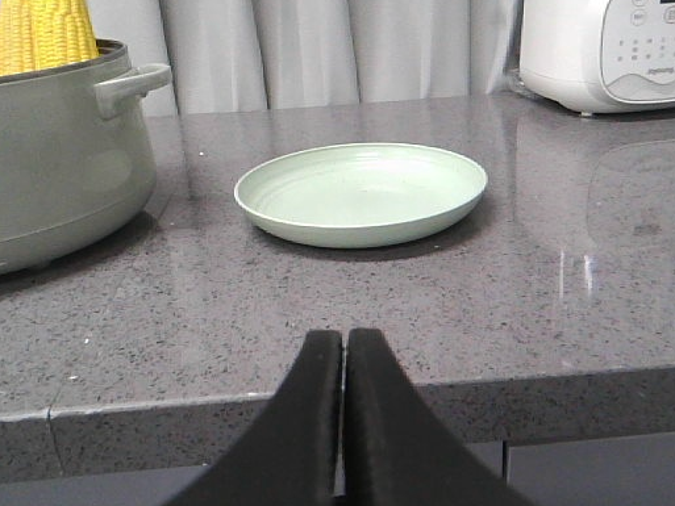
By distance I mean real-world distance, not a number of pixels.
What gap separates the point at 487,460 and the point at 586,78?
495mm

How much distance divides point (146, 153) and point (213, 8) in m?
0.42

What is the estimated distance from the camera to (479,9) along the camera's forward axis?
87.0 cm

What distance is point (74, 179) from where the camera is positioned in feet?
1.43

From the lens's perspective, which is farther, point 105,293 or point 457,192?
point 457,192

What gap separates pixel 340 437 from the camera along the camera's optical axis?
101mm

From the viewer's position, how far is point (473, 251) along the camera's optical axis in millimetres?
449

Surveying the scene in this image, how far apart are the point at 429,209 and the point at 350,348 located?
0.40 metres

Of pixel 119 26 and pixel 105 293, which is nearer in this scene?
pixel 105 293

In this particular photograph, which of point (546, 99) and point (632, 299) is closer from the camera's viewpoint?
point (632, 299)

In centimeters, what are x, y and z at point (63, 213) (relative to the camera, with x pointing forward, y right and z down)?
(43.6, -17.9, -2.6)

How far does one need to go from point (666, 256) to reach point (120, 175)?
1.223ft

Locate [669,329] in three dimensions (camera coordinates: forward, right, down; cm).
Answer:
(35.2, 17.5, 4.0)

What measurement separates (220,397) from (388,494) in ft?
0.87

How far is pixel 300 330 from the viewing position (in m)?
0.37

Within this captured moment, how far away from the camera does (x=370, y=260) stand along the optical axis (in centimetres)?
44.6

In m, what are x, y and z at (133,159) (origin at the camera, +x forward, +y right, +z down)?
(0.487, -0.150, -0.069)

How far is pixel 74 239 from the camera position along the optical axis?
1.484 feet

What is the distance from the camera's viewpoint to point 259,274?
0.44 m

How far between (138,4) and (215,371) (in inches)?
25.56

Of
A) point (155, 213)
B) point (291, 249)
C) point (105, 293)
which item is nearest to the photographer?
point (105, 293)

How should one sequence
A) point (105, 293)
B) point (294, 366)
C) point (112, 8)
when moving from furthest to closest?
point (112, 8)
point (105, 293)
point (294, 366)

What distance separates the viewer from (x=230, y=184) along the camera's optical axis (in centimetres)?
61.4
